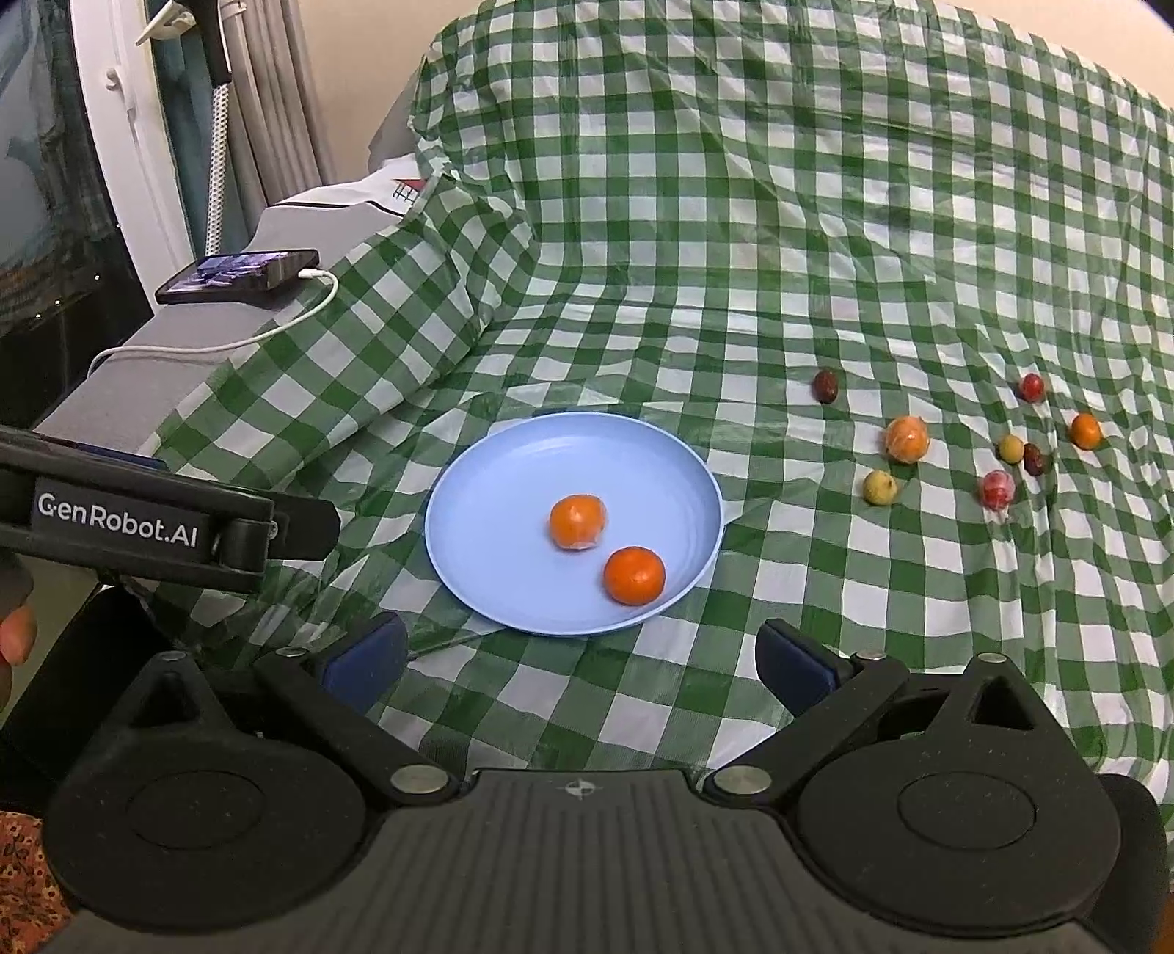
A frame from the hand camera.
Input: To centre the phone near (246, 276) in the photo, should the camera be panned left or right?
Output: left
Input: Would the horizontal pixel coordinate of the centre be smaller than that of the red fruit near (1033, 385)?
Output: yes
Input: Which side of the phone, left or right in the camera view, faces away from the red fruit near (1033, 385)?
Output: left
